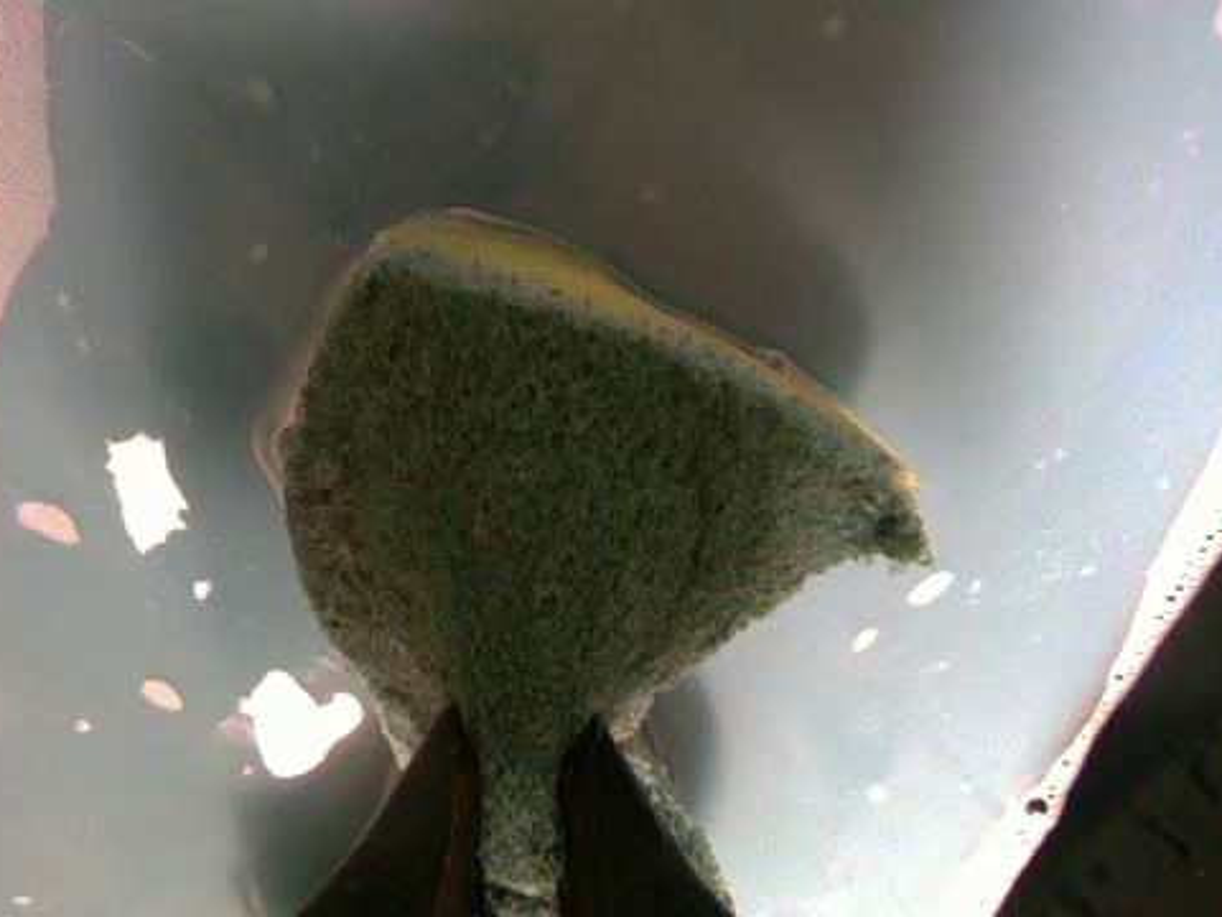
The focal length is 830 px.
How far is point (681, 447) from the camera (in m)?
0.083
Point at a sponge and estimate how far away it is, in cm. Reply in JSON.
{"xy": [563, 485], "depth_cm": 8.2}
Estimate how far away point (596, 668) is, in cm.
8.2
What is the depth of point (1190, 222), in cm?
10.5
